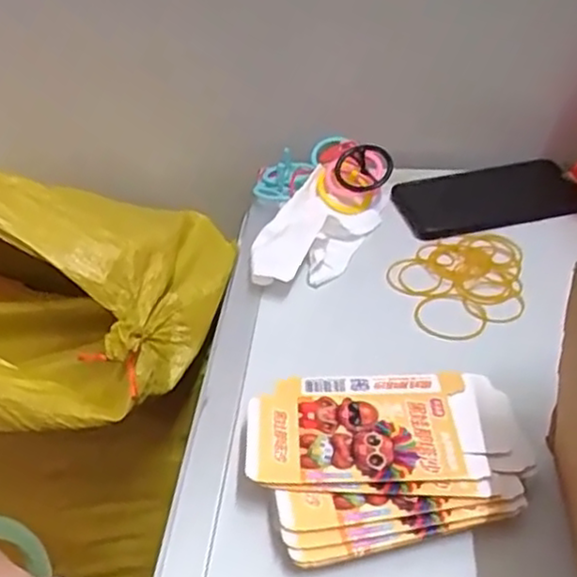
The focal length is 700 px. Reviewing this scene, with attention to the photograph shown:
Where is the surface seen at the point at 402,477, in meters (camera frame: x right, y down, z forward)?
(0.062, 0.102, 0.376)

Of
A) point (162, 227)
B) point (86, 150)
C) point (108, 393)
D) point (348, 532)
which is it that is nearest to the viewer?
point (348, 532)

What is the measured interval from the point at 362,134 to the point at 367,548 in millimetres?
424

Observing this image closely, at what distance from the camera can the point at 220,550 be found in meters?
0.397

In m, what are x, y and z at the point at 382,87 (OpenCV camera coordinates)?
(0.078, -0.166, 0.587)

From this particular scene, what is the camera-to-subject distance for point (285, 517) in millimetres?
369

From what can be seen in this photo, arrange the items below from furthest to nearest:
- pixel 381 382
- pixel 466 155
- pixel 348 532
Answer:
1. pixel 466 155
2. pixel 381 382
3. pixel 348 532

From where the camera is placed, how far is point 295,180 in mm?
650

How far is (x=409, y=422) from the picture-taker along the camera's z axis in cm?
40.5

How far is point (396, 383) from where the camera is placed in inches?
17.06

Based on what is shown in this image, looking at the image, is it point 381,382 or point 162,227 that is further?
point 162,227

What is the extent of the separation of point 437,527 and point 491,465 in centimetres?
4.8

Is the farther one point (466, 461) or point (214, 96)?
point (214, 96)

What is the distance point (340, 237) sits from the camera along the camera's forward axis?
58.3cm

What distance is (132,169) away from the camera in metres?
0.857

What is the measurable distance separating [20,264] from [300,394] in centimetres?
54.7

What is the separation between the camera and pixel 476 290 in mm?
538

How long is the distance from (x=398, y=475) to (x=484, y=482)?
4.5cm

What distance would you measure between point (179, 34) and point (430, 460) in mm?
427

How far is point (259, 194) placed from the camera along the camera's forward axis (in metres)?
0.643

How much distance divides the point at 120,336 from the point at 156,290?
7.4cm

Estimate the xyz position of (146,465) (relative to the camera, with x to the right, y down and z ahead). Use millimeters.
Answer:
(-154, 191, 744)

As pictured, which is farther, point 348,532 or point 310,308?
point 310,308
